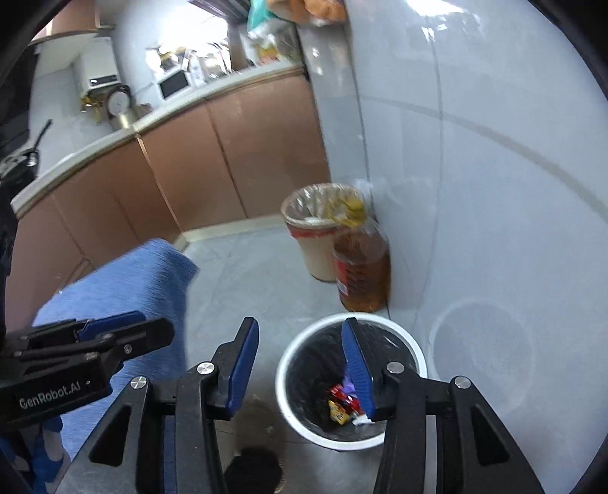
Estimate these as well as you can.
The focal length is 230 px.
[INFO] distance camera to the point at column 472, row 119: 0.119 metres.
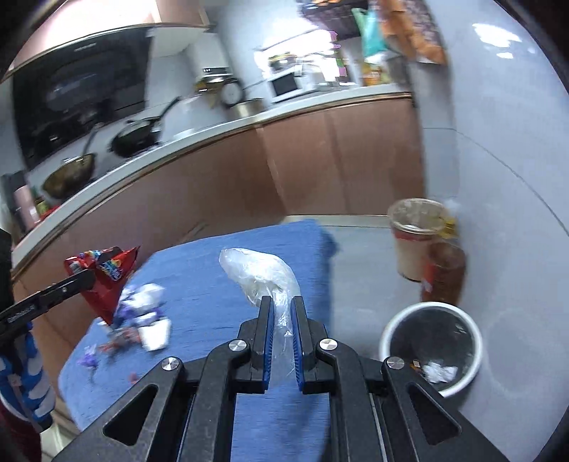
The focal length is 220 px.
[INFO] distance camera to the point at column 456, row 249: 0.576 metres.
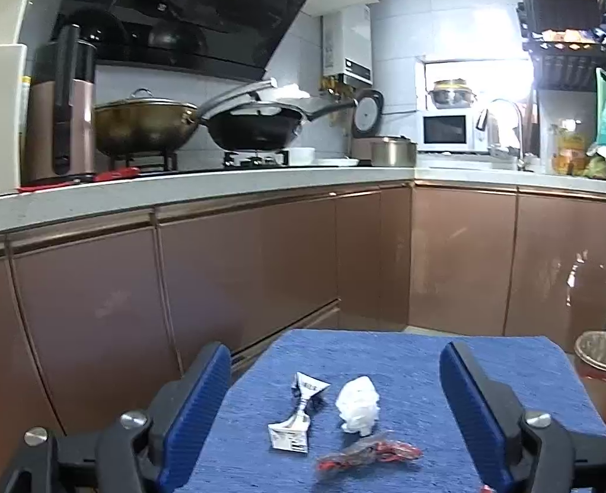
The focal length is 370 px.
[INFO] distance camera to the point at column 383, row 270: 1.328 metres.
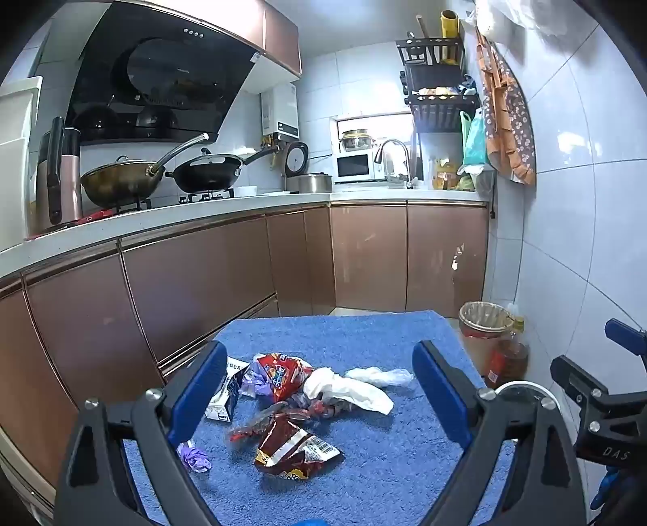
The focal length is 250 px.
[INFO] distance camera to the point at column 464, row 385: 0.070 metres.
